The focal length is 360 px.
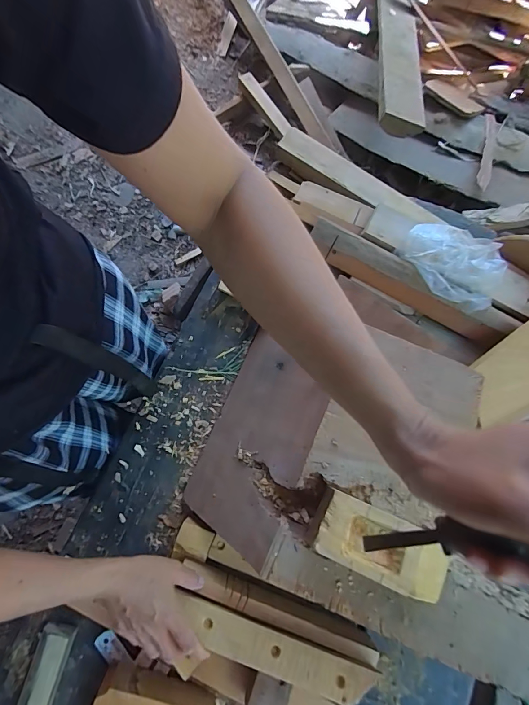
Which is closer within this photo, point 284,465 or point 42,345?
point 42,345

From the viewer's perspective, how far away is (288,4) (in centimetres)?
135.1

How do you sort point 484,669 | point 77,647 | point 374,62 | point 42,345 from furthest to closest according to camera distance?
point 374,62 > point 77,647 > point 484,669 > point 42,345

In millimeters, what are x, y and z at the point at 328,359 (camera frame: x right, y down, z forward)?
(42, 5, 235)

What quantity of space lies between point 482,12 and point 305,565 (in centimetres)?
174.2

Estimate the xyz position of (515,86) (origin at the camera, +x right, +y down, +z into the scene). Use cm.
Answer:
(84.5, -89.1, 121.4)

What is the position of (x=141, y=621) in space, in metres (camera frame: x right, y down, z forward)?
(-0.139, 0.306, 0.407)

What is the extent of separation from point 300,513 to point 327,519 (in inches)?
2.96

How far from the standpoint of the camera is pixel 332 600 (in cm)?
38.5

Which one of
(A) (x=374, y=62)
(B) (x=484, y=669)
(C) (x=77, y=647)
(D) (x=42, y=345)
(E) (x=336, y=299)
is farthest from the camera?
(A) (x=374, y=62)

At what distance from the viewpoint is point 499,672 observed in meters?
0.365

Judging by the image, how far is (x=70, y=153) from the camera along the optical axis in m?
1.445

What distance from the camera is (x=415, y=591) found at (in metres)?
0.348

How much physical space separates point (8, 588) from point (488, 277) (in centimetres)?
67.2

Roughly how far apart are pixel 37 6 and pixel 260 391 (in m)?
0.445

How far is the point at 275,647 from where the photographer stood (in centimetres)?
43.7

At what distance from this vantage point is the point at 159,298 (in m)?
1.275

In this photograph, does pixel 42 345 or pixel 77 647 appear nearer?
pixel 42 345

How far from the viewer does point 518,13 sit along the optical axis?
1.181 meters

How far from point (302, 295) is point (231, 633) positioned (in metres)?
0.438

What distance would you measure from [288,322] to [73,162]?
1580 mm

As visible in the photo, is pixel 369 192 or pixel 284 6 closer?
pixel 369 192

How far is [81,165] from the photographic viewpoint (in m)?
1.433
